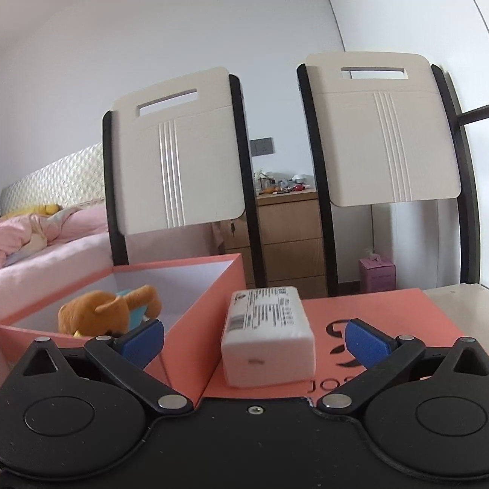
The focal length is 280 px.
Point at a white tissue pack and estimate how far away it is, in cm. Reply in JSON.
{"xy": [267, 331], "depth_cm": 24.8}
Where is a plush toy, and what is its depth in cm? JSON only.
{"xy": [102, 312], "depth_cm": 29.0}
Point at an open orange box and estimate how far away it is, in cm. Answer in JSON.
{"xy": [212, 301], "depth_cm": 32.2}
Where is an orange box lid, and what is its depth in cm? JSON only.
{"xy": [397, 323], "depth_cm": 32.8}
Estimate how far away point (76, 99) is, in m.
1.33
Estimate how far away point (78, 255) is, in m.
0.50
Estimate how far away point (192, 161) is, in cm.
52.5
